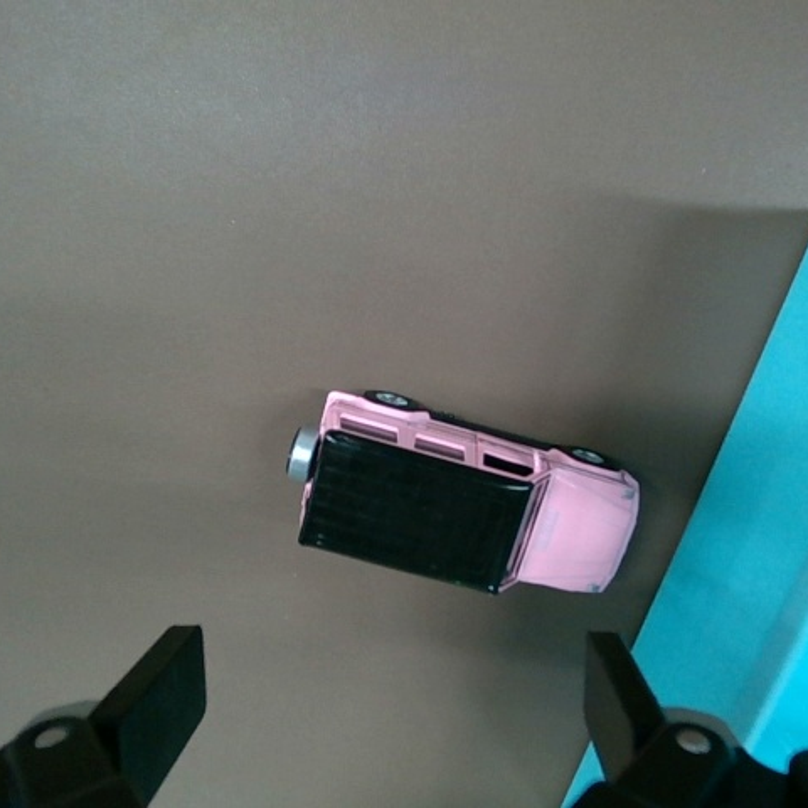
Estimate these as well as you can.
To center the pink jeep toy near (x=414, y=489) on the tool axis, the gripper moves 0.1 in to the right and 1.0 in up.
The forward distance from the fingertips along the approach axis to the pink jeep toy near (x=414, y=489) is 2.2 in.
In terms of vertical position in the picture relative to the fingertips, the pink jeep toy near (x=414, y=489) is further up.
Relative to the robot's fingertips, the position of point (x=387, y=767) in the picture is lower.
